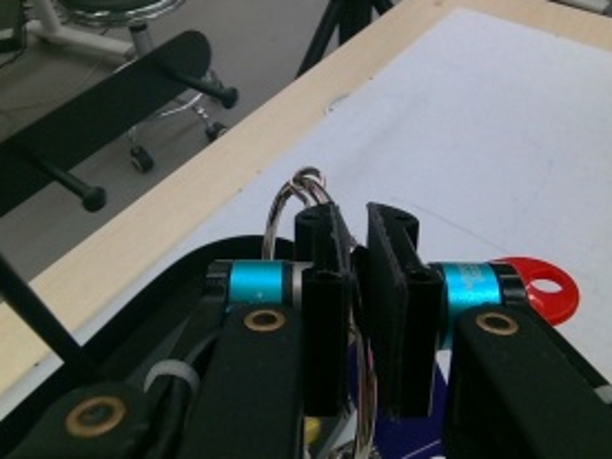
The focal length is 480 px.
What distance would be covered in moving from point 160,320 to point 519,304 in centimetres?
29.1

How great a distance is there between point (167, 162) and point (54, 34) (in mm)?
862

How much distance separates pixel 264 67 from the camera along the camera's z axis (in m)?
1.71

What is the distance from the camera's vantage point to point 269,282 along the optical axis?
8.7 cm

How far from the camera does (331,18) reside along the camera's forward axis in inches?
56.98

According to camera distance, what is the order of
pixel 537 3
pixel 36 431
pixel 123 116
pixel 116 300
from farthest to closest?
pixel 537 3 → pixel 116 300 → pixel 123 116 → pixel 36 431

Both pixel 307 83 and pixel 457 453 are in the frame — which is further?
pixel 307 83

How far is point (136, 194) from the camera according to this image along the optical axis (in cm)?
134.0

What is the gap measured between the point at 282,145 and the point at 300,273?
38.7 cm

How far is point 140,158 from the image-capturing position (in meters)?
1.37

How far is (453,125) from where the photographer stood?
1.503ft

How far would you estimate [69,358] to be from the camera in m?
0.27

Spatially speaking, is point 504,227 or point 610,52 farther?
point 610,52

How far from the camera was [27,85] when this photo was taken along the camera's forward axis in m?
1.69

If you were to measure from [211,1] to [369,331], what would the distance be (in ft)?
7.32

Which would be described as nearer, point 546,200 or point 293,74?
point 546,200

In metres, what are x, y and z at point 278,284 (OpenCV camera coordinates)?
(-0.005, 0.010, 0.087)

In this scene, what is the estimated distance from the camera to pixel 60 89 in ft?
5.45

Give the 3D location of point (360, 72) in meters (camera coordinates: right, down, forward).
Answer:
(0.062, -0.179, 0.545)

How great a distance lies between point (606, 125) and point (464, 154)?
0.14 metres

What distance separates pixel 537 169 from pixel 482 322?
39.3cm

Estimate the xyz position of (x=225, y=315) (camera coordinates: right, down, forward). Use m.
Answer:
(-0.014, 0.015, 0.083)

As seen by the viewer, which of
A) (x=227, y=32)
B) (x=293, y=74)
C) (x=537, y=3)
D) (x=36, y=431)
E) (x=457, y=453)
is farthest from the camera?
(x=227, y=32)
